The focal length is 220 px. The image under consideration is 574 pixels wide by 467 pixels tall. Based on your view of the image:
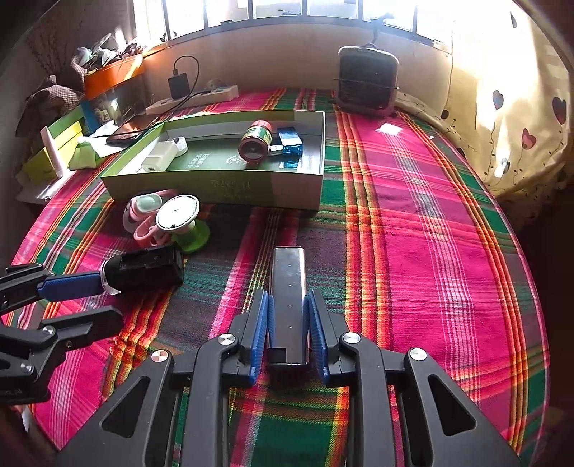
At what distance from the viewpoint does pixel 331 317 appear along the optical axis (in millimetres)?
95

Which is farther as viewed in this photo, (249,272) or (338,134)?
(338,134)

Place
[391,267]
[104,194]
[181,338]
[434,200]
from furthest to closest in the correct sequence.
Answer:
[104,194], [434,200], [391,267], [181,338]

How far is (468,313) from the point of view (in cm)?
11.2

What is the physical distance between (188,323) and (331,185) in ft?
0.546

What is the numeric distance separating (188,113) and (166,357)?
493 millimetres

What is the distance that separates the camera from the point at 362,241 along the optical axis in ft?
0.517

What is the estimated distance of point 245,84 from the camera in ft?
1.634

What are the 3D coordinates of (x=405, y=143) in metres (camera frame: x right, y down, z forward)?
(0.180, -0.146, 0.271)

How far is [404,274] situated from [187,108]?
555 millimetres

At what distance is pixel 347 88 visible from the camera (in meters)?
0.319

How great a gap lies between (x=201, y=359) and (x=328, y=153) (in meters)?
0.240

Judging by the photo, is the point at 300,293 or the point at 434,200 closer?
the point at 300,293

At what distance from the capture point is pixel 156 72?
0.471 m

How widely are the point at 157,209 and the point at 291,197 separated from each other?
10.9cm

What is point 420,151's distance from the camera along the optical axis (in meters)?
0.259

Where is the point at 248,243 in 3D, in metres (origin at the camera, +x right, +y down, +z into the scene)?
(-0.027, 0.002, 0.160)

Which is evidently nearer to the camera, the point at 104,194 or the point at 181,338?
the point at 181,338

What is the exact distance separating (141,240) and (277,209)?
0.113m

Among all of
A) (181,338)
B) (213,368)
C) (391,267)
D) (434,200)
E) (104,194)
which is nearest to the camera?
(213,368)

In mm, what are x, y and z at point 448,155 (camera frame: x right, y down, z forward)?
(260, -136, 260)

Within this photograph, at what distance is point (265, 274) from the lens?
0.470 ft

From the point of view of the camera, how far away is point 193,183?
17.2 cm
